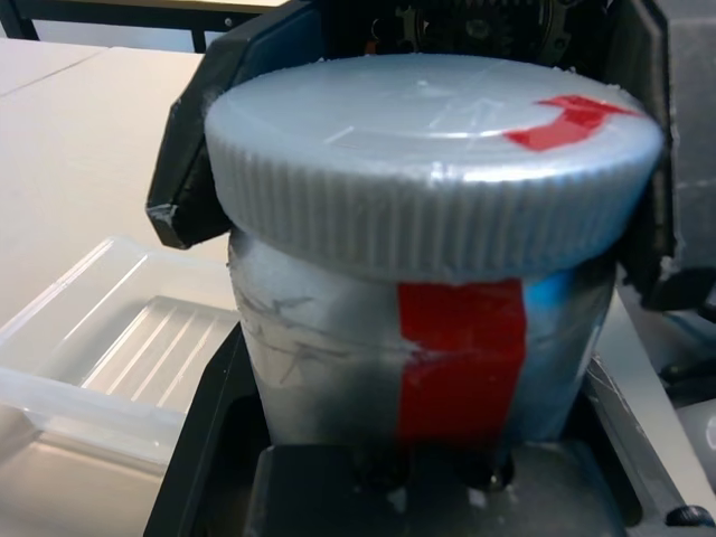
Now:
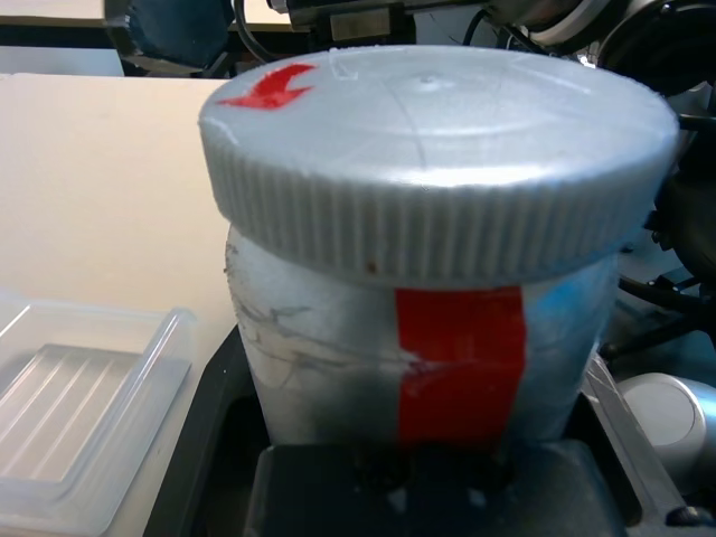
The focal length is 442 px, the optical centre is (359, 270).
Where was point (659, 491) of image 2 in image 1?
on the gripper
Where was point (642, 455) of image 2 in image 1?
on the gripper
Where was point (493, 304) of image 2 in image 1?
on the gripper
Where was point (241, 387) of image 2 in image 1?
on the gripper
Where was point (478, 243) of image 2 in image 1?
on the gripper
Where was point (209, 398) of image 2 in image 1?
on the gripper
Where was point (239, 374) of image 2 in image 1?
on the gripper
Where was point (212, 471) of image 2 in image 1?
on the gripper
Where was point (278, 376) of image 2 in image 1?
on the gripper
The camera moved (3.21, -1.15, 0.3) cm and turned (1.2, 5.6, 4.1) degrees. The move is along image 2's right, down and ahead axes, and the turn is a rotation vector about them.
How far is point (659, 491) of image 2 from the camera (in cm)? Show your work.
Match in image 1: it moves with the camera, so can't triangulate
Depth: about 6.7 cm
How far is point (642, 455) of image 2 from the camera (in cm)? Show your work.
Match in image 1: it moves with the camera, so can't triangulate
Depth: about 7.2 cm
